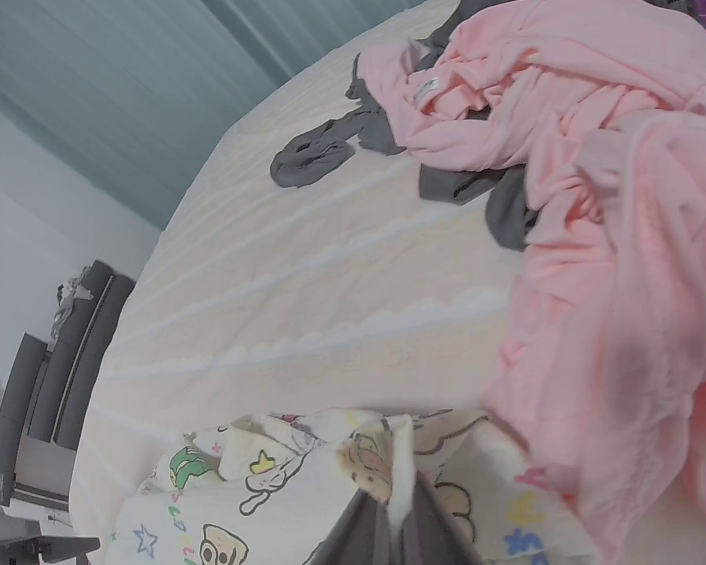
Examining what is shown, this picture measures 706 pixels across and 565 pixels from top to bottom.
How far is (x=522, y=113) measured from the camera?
132mm

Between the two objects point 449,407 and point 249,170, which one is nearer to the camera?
point 449,407

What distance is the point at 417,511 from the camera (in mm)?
61

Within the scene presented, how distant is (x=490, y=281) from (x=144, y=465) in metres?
0.390

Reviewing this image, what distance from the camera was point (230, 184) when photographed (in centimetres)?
58.5

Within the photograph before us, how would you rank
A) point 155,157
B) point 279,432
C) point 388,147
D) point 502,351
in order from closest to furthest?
point 502,351, point 279,432, point 388,147, point 155,157

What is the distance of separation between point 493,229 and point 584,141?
80 mm

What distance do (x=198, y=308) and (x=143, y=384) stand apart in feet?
0.501

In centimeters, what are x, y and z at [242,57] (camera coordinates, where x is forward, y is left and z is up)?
(121.6, 53.1, 105.3)

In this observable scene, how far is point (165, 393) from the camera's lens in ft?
1.011

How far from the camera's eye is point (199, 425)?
0.236 meters

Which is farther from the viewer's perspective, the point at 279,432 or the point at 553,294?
the point at 279,432

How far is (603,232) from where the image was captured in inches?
2.95

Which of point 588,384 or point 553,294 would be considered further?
point 553,294

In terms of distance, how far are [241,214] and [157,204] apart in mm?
2090

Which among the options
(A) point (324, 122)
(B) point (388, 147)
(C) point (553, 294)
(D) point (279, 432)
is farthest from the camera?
(A) point (324, 122)

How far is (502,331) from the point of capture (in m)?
0.129

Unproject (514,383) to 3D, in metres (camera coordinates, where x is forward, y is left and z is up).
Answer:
(0.089, -0.055, -0.034)

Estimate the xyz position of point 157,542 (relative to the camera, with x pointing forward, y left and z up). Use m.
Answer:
(0.120, 0.120, -0.145)

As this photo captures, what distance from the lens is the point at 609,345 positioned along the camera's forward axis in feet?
0.184

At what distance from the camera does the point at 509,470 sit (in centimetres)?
7.4

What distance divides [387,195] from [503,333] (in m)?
0.156

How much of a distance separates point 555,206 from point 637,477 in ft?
0.303
